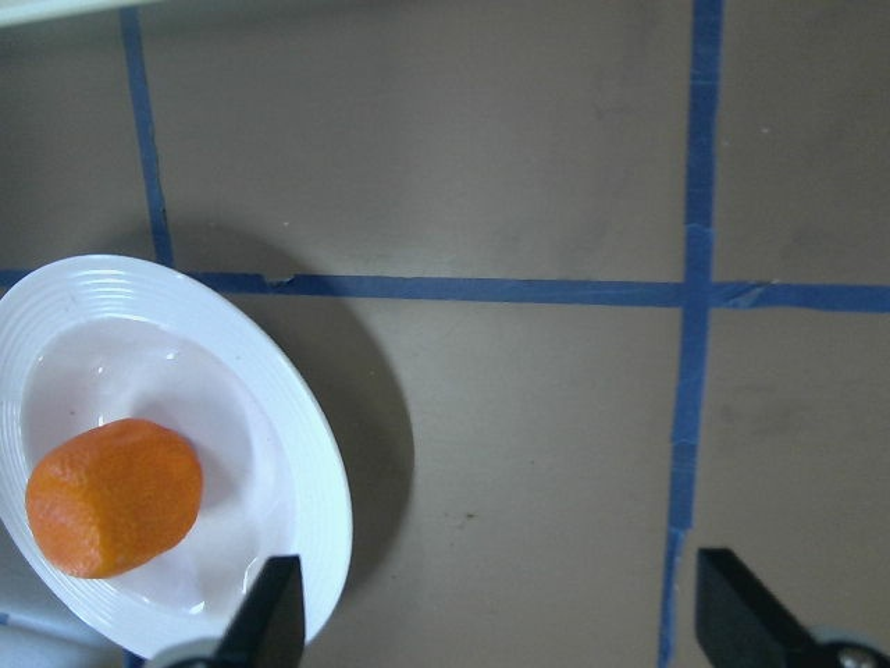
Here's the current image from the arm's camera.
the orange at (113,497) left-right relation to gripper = left
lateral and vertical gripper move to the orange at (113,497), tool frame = left: 0.161 metres, then down: 0.025 metres
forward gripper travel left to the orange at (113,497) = 0.124 metres
